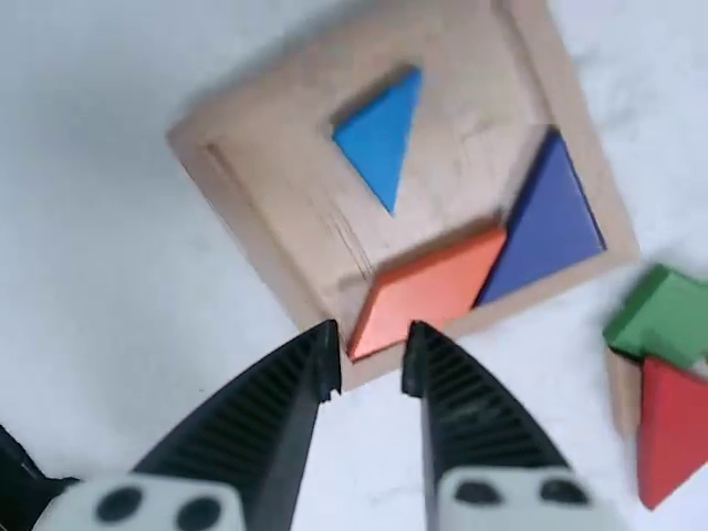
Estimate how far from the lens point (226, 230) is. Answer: Its depth is about 17.9 cm.
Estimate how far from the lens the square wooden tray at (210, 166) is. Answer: Its depth is about 16.8 cm.
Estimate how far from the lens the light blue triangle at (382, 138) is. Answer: Its depth is about 15.8 cm.
